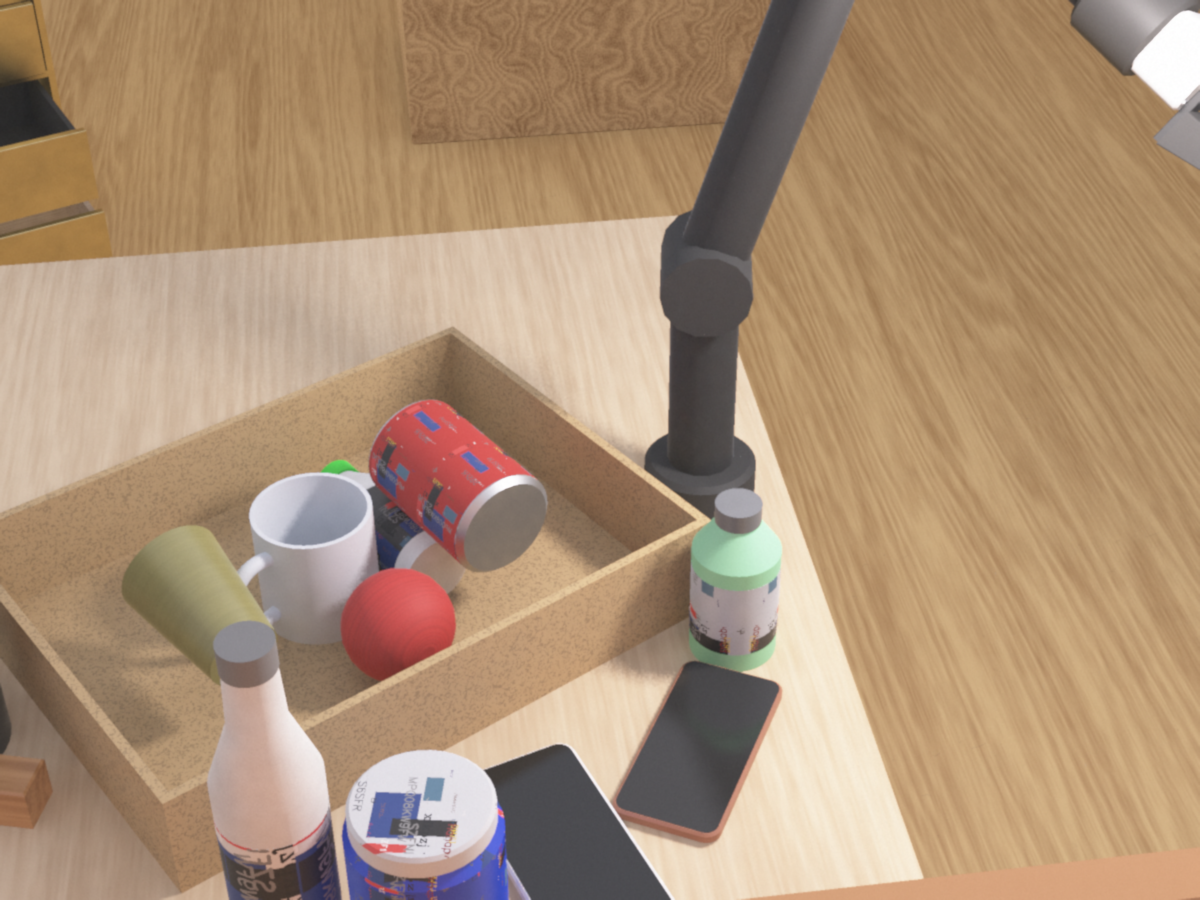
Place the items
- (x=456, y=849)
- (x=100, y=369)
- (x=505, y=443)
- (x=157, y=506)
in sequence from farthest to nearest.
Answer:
1. (x=100, y=369)
2. (x=505, y=443)
3. (x=157, y=506)
4. (x=456, y=849)

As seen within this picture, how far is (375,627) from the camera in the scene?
3.842ft

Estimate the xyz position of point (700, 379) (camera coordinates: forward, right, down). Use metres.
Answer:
(1.288, 0.069, -0.048)

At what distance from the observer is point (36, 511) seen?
4.118ft

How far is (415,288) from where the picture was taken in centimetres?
160.9

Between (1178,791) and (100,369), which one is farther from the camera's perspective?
(1178,791)

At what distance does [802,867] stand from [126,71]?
8.631ft

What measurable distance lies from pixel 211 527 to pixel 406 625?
242 mm

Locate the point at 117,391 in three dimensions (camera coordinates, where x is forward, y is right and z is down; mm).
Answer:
(1489, -382, -46)

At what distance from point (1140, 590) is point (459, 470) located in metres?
1.252

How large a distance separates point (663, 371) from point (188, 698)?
1.603 feet

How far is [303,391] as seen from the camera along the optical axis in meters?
1.356

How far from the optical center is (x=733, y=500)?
1.181 m

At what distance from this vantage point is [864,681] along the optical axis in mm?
2095

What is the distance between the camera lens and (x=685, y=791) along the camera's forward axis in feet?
3.714

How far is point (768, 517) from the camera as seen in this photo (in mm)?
1356

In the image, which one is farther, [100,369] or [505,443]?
[100,369]
